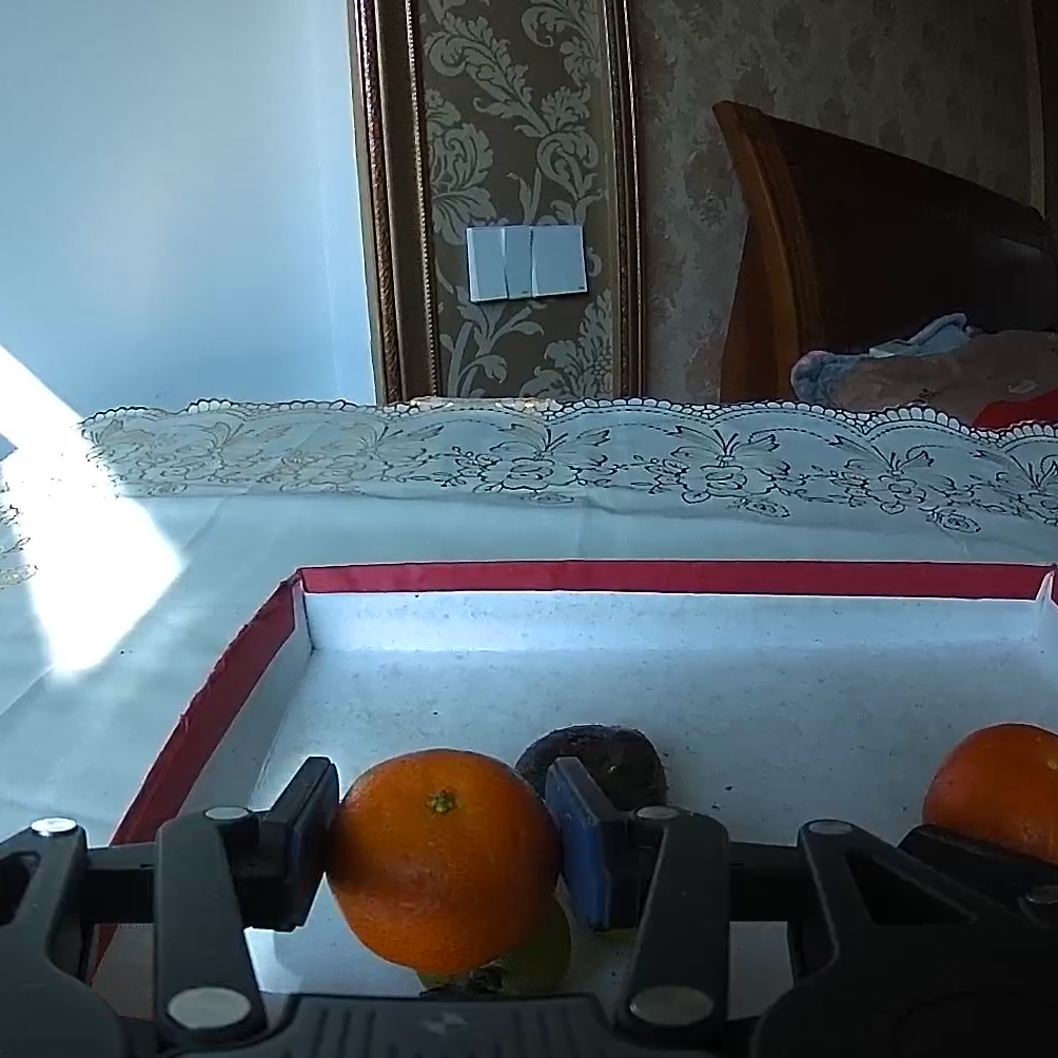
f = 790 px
Q1. Distance between the orange @ (442, 843) and the wooden headboard @ (863, 243) please
Use cm. Reply in plain English.
A1. roughly 143.1 centimetres

Q2. Planning a pinch grasp on the orange @ (442, 843): how wide is it? Use cm. Reply in plain English.
A2. roughly 3.8 centimetres

Q3. Which one's nearer, the orange @ (442, 843) or the wooden headboard? Reply in plain English.
A3. Pretty sure it's the orange.

